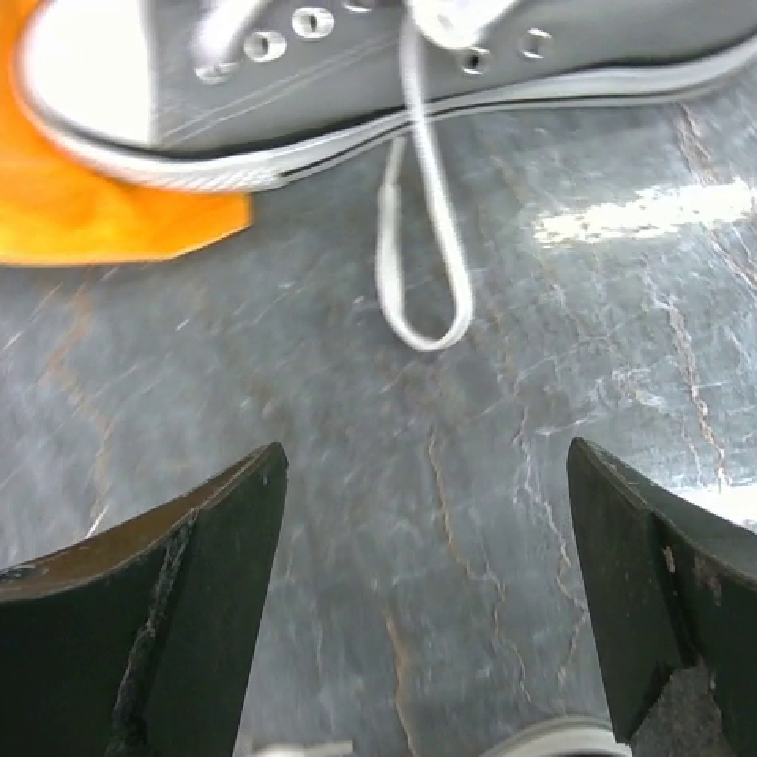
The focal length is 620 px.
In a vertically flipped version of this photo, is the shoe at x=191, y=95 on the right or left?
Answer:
left
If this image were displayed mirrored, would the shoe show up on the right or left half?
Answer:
right
